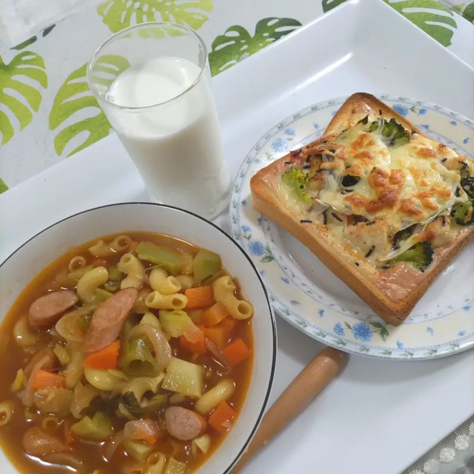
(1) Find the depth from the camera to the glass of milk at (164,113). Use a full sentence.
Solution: Relative to the camera, the glass of milk at (164,113) sits at a depth of 336mm.
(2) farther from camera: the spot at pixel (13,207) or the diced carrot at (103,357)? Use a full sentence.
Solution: For the spot at pixel (13,207) versus the diced carrot at (103,357), the deeper object is the spot at pixel (13,207).
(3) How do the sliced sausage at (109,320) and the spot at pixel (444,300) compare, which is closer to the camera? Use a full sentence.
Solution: Of the two, the sliced sausage at (109,320) and the spot at pixel (444,300), the one nearest the camera is the sliced sausage at (109,320).
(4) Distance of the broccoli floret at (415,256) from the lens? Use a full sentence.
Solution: Along the camera's viewing axis, the broccoli floret at (415,256) is 359mm out.
